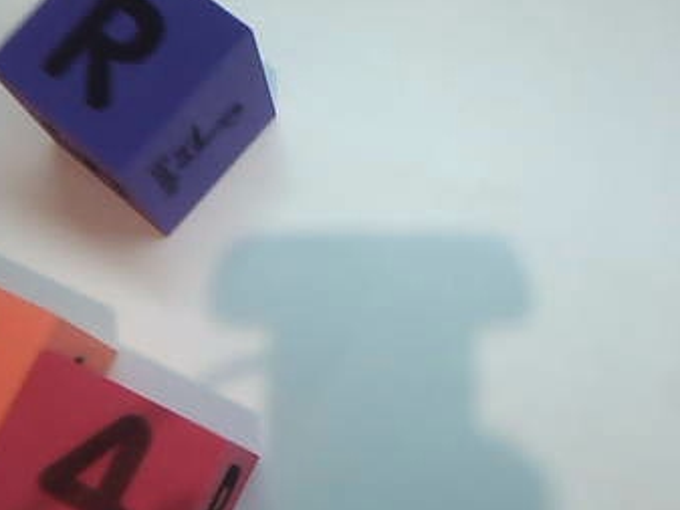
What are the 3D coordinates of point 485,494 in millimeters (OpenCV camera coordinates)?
(38, 63, 247)

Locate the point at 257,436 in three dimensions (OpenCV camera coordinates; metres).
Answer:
(-0.023, 0.051, 0.253)

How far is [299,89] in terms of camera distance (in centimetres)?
27.9

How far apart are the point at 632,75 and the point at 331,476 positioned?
0.142 meters

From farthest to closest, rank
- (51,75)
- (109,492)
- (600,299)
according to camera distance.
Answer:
(600,299) > (51,75) > (109,492)

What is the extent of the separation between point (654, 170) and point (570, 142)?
24 millimetres

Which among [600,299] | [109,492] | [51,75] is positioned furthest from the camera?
[600,299]

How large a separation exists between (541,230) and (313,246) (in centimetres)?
6.4

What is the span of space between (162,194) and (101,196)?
0.035 metres

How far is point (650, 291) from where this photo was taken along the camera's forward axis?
258 millimetres

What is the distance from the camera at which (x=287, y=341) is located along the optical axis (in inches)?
10.22

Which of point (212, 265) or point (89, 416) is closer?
point (89, 416)

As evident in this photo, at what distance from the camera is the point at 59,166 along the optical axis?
0.277 m

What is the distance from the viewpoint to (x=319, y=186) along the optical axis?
0.889ft

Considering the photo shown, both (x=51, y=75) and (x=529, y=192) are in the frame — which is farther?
(x=529, y=192)

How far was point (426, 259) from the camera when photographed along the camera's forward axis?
0.865 feet

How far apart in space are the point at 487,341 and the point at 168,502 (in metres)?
0.101

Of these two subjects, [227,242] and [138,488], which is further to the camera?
[227,242]

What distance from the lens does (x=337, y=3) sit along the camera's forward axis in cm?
28.6

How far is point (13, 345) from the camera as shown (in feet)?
0.694

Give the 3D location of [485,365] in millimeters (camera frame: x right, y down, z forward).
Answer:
(39, 30, 255)

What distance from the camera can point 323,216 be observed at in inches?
10.58

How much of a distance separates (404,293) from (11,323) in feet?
0.355
